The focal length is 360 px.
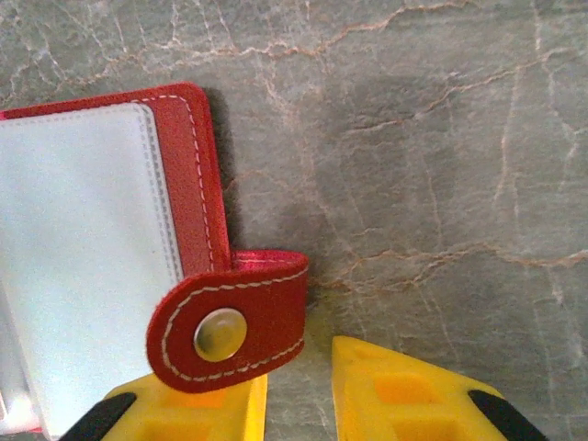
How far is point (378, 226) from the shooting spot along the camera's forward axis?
0.08m

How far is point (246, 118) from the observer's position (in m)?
0.08

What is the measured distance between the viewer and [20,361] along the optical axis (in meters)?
0.11

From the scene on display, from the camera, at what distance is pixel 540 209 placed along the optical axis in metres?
0.07

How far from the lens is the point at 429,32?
0.07m

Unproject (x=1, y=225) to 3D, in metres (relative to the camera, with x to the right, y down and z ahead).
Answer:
(-0.080, 0.002, 0.096)

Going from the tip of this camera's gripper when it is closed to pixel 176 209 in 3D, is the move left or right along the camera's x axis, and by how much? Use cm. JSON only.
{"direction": "left", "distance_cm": 3.0}

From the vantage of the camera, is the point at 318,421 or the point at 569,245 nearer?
the point at 569,245

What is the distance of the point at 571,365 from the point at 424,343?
0.104 ft

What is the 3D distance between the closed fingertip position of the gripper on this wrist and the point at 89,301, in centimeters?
5.8

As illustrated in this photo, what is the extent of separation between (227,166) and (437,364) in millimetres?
71

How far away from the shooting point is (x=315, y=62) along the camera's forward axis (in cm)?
7.8

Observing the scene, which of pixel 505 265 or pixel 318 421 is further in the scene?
pixel 318 421

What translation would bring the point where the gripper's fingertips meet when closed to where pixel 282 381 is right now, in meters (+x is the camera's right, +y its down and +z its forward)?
(-0.005, 0.010, 0.006)

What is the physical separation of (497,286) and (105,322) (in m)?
0.10

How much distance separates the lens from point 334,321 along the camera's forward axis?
9.1 centimetres

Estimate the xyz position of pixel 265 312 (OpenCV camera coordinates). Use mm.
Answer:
(-6, 18, 69)

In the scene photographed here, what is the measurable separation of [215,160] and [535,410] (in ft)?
0.32

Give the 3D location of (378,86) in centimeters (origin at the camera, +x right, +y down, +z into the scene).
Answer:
(1.7, -2.8, 7.6)

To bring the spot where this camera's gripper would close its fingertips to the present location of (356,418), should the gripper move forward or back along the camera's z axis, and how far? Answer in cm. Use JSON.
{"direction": "back", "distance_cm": 3.4}

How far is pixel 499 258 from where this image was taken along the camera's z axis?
3.08 inches

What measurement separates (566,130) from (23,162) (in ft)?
0.41

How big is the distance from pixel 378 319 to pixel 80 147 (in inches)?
3.30

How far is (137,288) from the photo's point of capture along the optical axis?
3.63 inches
